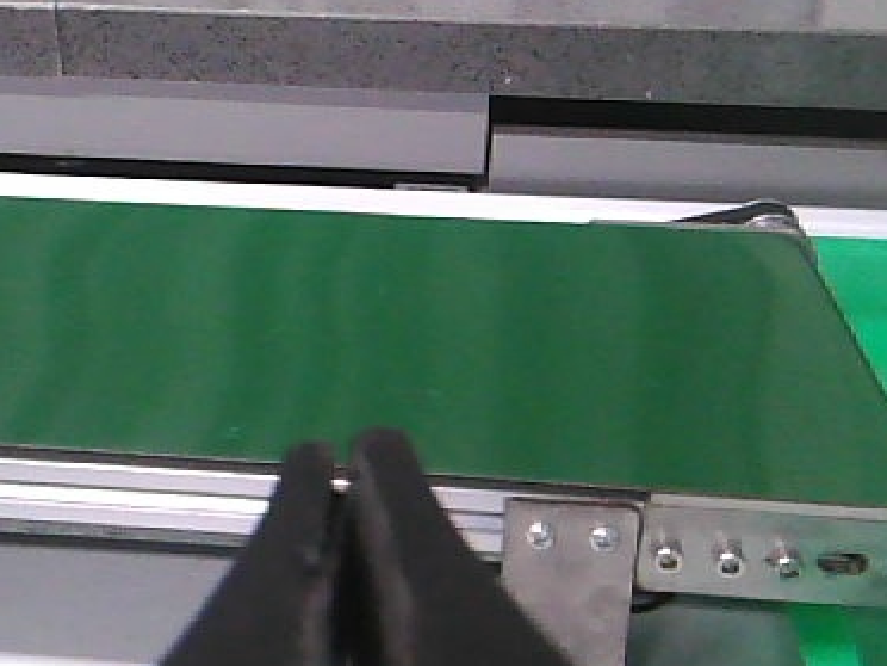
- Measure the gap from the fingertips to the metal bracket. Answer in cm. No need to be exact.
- 20 cm.
